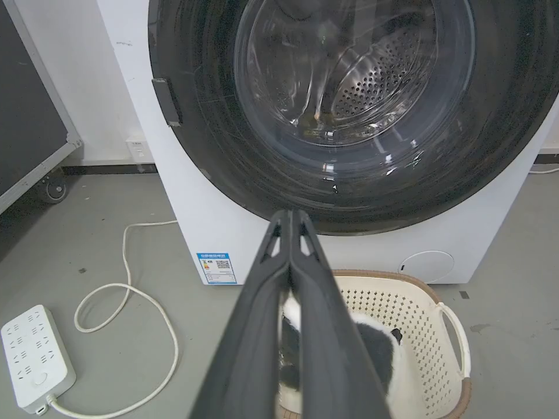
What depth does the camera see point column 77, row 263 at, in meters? 0.841 meters
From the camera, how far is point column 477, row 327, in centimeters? 56.7 centimeters
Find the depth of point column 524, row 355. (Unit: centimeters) 51.4 centimeters
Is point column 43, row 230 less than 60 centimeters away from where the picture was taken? no
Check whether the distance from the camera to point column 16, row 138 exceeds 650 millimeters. yes
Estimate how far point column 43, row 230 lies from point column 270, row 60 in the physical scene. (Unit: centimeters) 101.5 centimeters
